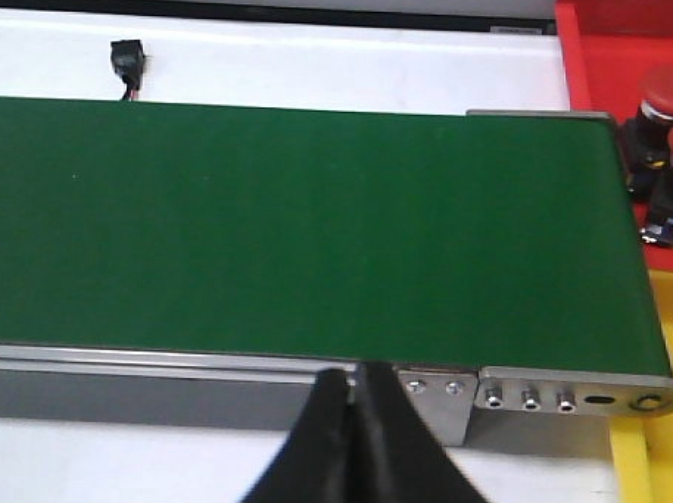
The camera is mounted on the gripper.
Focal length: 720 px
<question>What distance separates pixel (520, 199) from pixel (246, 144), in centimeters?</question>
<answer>roughly 13.9 cm</answer>
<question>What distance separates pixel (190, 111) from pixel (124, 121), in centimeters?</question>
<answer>roughly 3.4 cm</answer>
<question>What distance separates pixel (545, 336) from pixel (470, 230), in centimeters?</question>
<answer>roughly 6.1 cm</answer>
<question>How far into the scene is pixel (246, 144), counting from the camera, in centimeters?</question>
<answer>roughly 36.8 cm</answer>
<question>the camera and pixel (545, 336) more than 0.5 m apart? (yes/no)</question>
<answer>no</answer>
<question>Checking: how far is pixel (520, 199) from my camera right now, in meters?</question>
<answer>roughly 0.343 m</answer>
